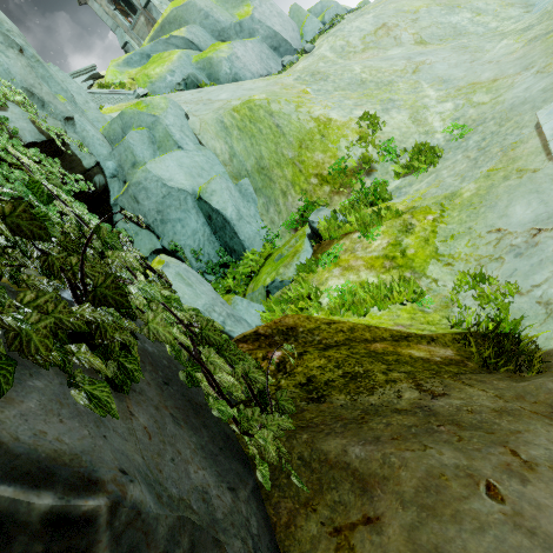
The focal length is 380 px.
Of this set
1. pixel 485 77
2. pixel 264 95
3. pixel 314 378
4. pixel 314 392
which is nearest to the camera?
pixel 314 392

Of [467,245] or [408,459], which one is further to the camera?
[467,245]

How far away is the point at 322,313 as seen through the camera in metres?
6.36

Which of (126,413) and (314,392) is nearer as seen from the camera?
(126,413)

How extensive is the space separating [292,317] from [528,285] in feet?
11.1

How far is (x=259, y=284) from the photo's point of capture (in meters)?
9.55

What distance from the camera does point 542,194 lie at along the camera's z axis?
19.3 ft

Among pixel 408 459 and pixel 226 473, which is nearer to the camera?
pixel 226 473

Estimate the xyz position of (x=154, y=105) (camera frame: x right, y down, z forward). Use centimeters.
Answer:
(-402, -574, 1329)

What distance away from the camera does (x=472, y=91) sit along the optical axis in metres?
10.9

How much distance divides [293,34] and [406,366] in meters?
28.1

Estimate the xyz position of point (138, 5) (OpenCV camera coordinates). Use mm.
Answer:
(-10581, -21079, 31057)

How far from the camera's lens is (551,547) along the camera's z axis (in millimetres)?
1523

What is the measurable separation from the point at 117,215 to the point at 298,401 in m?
12.6

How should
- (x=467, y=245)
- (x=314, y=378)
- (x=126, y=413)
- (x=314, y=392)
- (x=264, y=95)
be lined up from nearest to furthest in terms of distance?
(x=126, y=413), (x=314, y=392), (x=314, y=378), (x=467, y=245), (x=264, y=95)

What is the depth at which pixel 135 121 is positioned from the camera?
13.1 m

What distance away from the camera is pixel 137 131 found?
1260 centimetres

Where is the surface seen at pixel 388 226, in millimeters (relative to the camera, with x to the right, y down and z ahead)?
(2349, -1028, 7633)

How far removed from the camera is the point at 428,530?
5.08 ft

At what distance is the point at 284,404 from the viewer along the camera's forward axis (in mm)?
2128

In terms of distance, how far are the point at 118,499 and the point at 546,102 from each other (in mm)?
10347

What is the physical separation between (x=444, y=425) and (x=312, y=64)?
20129 mm

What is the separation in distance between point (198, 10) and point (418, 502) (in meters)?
29.2
